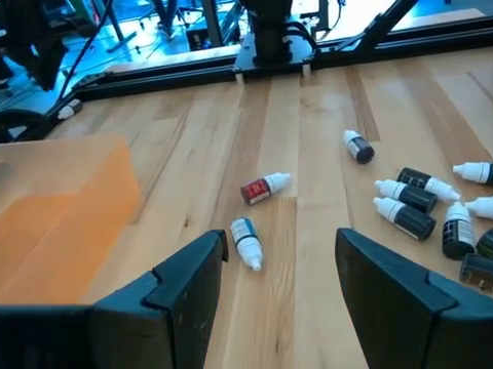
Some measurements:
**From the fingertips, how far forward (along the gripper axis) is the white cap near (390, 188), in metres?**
0.162 m

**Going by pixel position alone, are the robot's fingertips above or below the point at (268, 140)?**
below

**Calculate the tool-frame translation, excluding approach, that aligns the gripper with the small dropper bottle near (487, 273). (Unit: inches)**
5.3 in right, 2.5 in down

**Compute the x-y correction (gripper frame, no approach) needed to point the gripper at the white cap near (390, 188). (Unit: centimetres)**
10.5 cm right, 3.9 cm down

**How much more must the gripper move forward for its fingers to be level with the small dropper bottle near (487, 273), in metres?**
0.076 m

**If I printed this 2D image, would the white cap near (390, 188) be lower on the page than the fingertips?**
no

